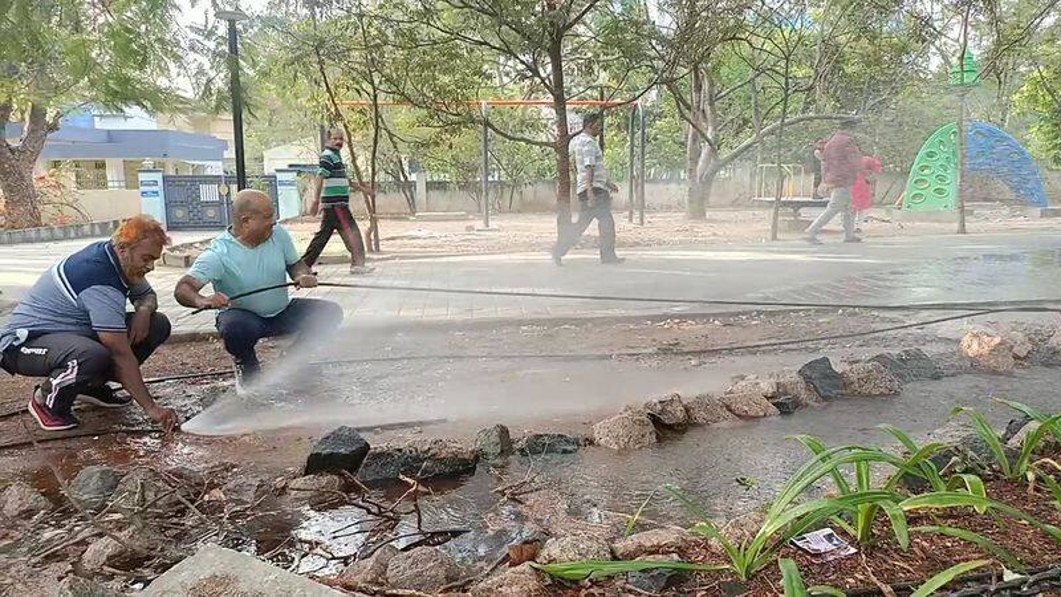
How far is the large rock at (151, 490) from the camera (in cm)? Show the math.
Opposite edges: (110, 502), (184, 504)
Physical span ~ 29.5 cm
Span in pixels = sqrt((184 - 110)**2 + (504 - 502)**2) = 74 px
Focal length ~ 810 px
Depth = focal length * physical span / span in pixels = 810 * 29.5 / 74 = 322.9 cm
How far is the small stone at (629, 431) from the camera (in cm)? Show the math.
Opposite edges: (592, 436), (657, 431)
Physical span ~ 32.5 cm
Span in pixels = sqrt((657 - 592)**2 + (436 - 431)**2) = 65 px
Depth = focal length * physical span / span in pixels = 810 * 32.5 / 65 = 405.0 cm
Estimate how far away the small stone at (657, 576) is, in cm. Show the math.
Opposite edges: (625, 579), (682, 579)
Physical span ~ 15.6 cm
Span in pixels = 682 - 625 = 57 px
Depth = focal length * physical span / span in pixels = 810 * 15.6 / 57 = 221.7 cm
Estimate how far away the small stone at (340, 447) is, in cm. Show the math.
Opposite edges: (310, 450), (369, 450)
Physical span ~ 26.1 cm
Span in pixels = 369 - 310 = 59 px
Depth = focal length * physical span / span in pixels = 810 * 26.1 / 59 = 358.3 cm
